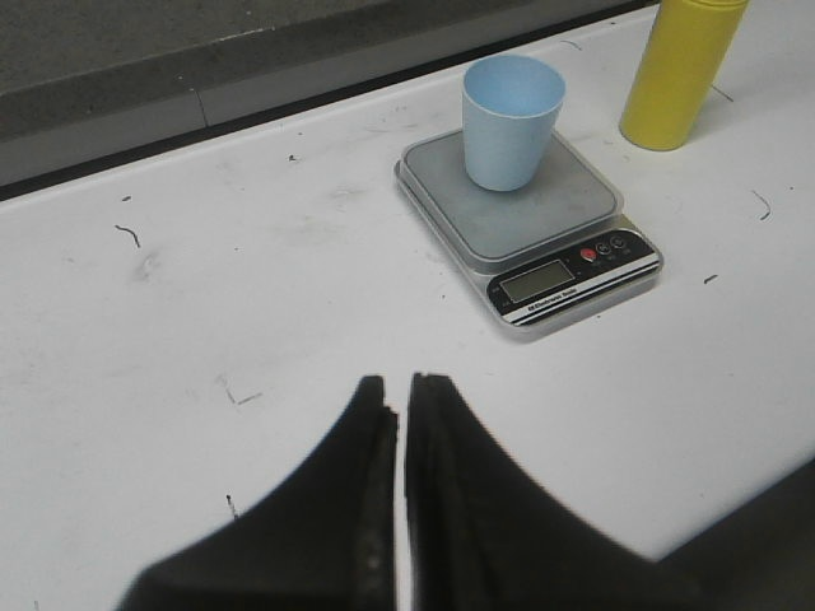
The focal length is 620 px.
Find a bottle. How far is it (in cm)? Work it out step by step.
Position in the image: (692, 32)
Edge pixels: (644, 52), (712, 81)
Size in the image = √((712 - 644)² + (81 - 52)²) = 74 px
True size ≈ 6.2 cm
Distance from the camera = focal length × true size / size in the image = 620 × 6.2 / 74 = 51.9 cm
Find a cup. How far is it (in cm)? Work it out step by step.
Position in the image: (513, 92)
Edge pixels: (513, 55), (513, 189)
Size in the image = 189 - 55 = 134 px
True size ≈ 9.9 cm
Distance from the camera = focal length × true size / size in the image = 620 × 9.9 / 134 = 45.8 cm
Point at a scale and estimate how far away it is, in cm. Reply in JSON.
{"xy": [550, 253], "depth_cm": 48.1}
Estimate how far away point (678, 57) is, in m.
0.52
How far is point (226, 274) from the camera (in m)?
0.49
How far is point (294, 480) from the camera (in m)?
0.08
